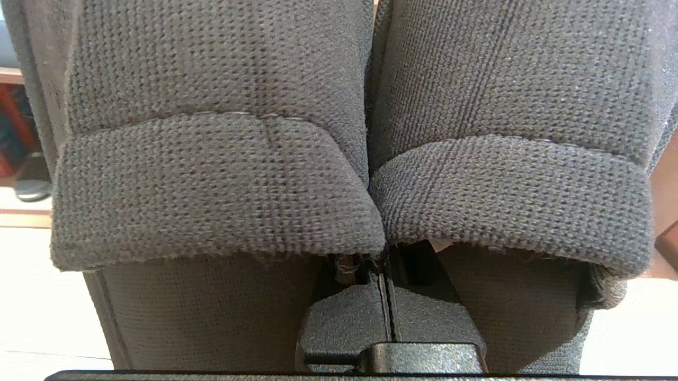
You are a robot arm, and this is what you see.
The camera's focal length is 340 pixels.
Judging by depth only, is the spot at pixel (25, 169) nearer to the viewer than the spot at pixel (43, 330)? Answer yes or no. -> no
Estimate the distance from the camera to the spot at pixel (26, 351). In inches, please. -> 26.2 inches
Determine whether the spot at pixel (10, 216) is positioned at a distance of less than 20 inches from the camera. Answer yes or no. -> no
the depth at the spot at pixel (609, 356)? In inches, please. -> 31.1 inches
How far is the spot at pixel (77, 355) from where the picture was taken? In inches, please. -> 26.4 inches
I want to know how far the spot at pixel (43, 330) is from the spot at pixel (74, 344). In inches, please. -> 3.1 inches
